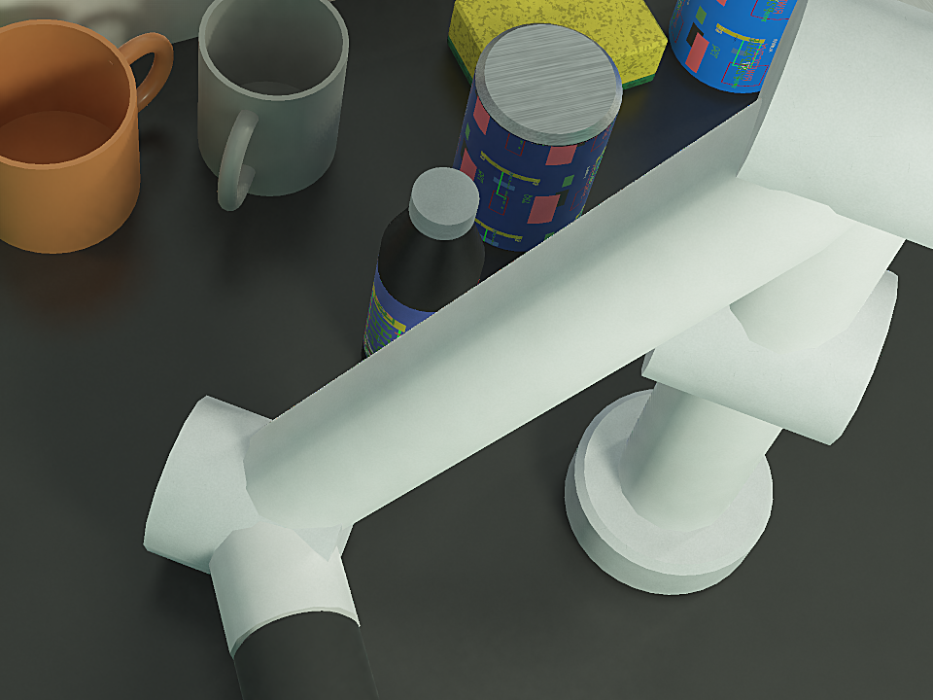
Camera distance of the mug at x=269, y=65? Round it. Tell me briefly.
Approximately 0.98m.
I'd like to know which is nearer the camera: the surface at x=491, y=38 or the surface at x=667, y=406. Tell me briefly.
The surface at x=667, y=406, by the look of it.
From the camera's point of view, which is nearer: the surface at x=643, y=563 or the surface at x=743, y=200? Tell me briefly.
Going with the surface at x=743, y=200.
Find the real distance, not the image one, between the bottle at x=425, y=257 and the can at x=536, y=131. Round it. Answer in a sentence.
It's about 0.10m.
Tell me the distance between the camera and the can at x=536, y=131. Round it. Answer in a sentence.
The camera is 0.87m from the can at x=536, y=131.
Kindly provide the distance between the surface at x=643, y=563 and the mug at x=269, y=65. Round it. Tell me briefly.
About 0.34m apart.
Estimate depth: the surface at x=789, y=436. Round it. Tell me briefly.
Approximately 0.94m.
